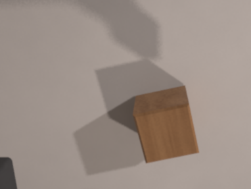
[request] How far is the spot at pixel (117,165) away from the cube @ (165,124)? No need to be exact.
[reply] 52mm
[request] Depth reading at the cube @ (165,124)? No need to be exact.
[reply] 159mm
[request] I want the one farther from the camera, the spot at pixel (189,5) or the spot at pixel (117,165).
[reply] The spot at pixel (117,165)
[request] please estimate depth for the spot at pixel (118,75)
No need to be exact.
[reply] 179mm
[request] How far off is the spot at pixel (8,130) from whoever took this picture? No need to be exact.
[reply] 196mm
